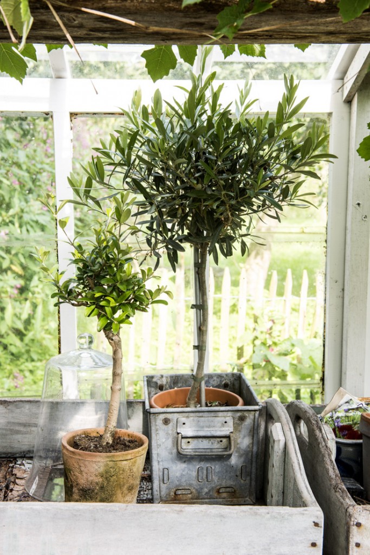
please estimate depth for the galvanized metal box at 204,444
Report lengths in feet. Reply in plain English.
Close to 4.8 feet.
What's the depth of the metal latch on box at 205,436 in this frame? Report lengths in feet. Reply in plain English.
Close to 4.8 feet.
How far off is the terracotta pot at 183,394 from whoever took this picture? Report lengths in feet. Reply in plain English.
5.4 feet.
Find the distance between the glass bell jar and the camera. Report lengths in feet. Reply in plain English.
Depth: 5.4 feet.
